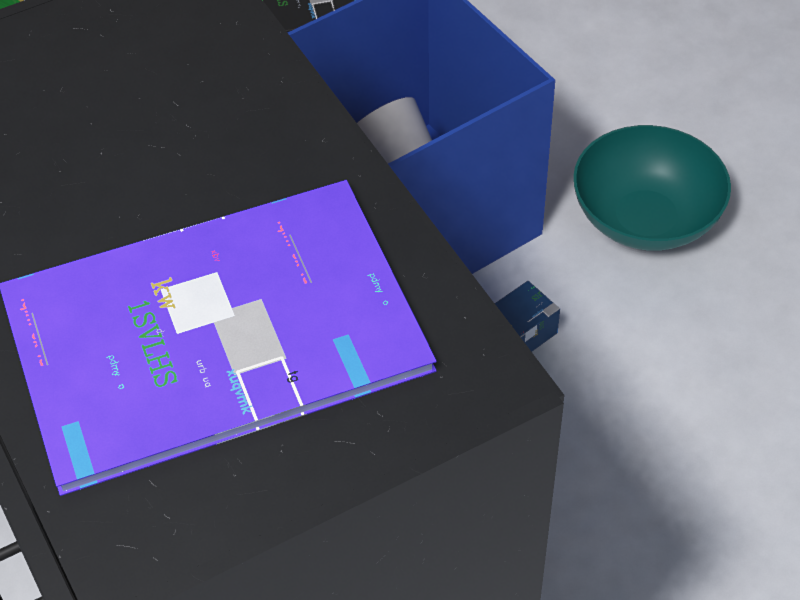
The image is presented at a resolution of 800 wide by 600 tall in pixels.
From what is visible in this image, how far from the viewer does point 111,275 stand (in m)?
0.862

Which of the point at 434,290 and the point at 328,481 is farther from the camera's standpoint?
the point at 434,290

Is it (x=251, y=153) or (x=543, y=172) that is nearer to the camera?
(x=251, y=153)

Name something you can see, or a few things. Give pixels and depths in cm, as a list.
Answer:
- book (210, 334): 83.5 cm

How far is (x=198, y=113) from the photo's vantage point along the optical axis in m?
0.955

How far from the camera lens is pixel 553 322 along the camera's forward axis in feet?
4.773

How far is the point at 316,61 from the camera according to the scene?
1474mm

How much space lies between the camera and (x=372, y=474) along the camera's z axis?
78.9 cm

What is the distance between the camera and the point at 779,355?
4.778 ft

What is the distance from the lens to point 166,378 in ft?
2.680

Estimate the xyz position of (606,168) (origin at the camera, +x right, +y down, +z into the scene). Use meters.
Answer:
(0.218, -0.139, 1.583)

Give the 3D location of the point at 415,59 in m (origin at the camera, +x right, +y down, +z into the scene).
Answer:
(0.016, -0.251, 1.564)

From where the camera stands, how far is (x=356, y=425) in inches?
31.80

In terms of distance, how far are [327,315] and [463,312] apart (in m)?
0.078

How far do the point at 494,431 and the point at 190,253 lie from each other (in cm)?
20.9

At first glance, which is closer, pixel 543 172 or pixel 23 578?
pixel 23 578

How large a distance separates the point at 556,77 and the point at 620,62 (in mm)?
78

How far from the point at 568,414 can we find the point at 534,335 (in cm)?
8.4
